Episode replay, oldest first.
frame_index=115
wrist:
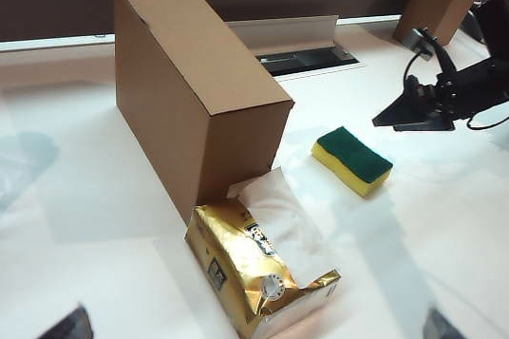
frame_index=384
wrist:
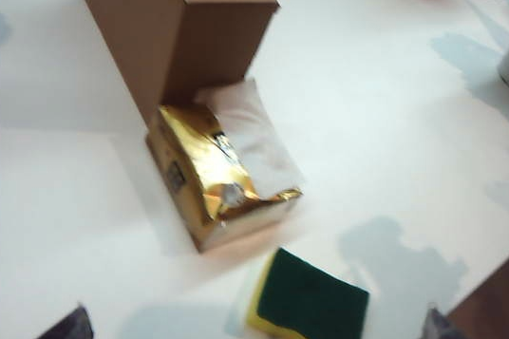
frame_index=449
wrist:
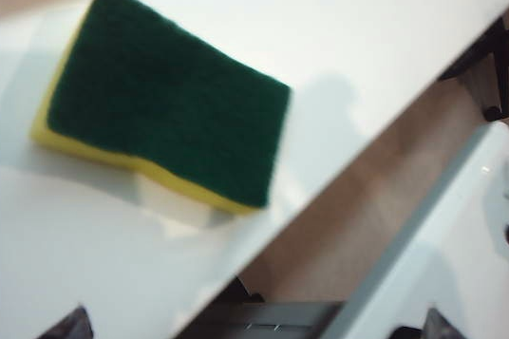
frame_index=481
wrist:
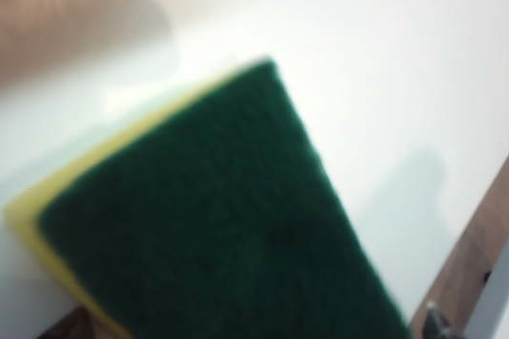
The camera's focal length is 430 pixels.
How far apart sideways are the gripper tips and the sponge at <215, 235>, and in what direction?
15 mm to the left.
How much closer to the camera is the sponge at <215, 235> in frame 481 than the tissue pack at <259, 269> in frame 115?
275 mm.
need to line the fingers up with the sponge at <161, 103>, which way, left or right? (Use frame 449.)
Left.
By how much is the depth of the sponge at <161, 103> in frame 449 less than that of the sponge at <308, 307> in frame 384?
198 mm.
